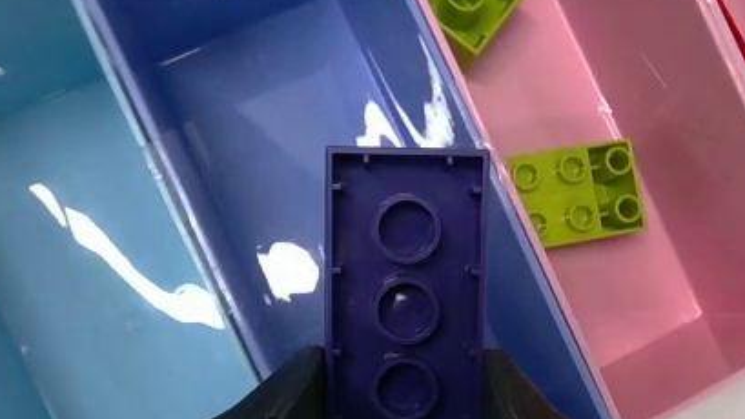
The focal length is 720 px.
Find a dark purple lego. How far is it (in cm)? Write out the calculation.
Pixel: (405, 206)
Endpoints: (326, 306), (482, 309)
Apparent span = √((482 − 326)² + (309 − 306)²) = 156 px
Physical span ≈ 3.1 cm
Depth = focal length × physical span ÷ apparent span = 720 × 3.1 ÷ 156 = 14.3 cm
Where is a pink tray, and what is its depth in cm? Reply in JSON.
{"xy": [616, 50], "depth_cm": 23.9}
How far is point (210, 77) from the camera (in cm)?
23.7
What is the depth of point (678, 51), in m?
0.211
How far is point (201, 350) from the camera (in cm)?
23.2
